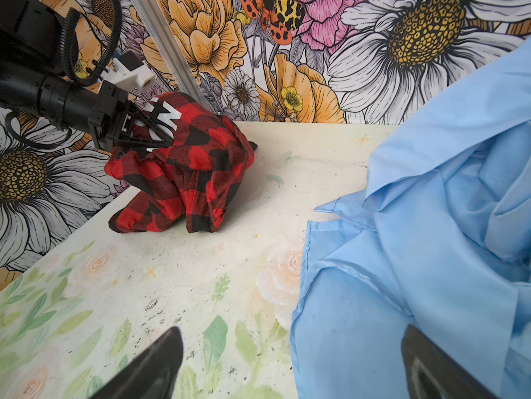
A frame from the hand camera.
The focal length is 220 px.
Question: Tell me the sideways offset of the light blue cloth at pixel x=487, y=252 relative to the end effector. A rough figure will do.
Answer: Right by 17 cm.

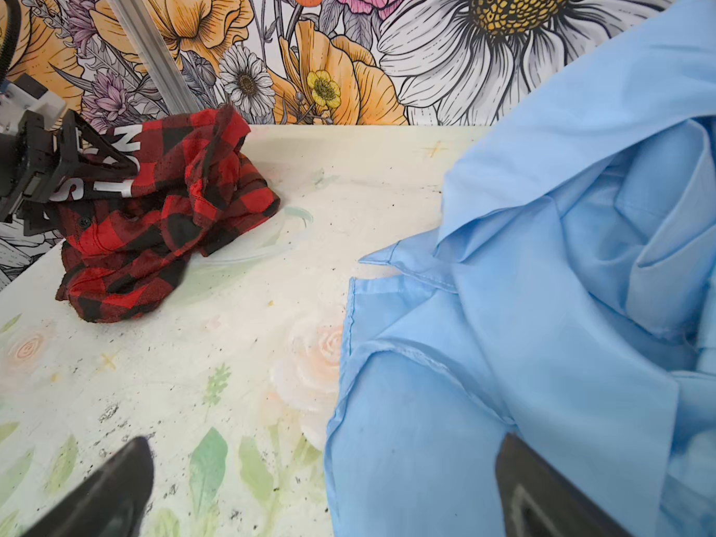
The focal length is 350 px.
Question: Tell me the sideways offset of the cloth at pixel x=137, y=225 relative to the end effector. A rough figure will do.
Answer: Left by 19 cm.

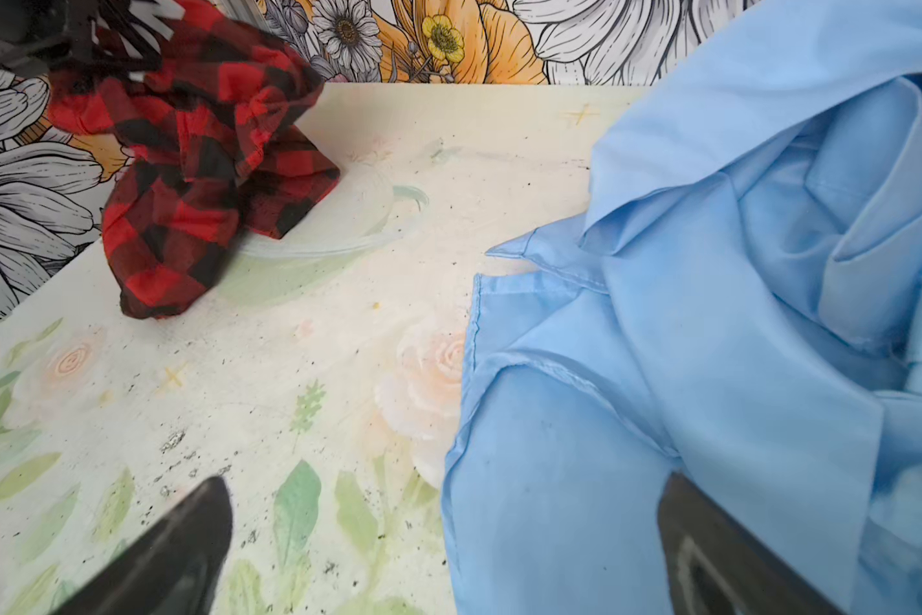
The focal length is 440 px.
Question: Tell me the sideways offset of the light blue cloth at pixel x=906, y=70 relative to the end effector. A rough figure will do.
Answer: Right by 18 cm.

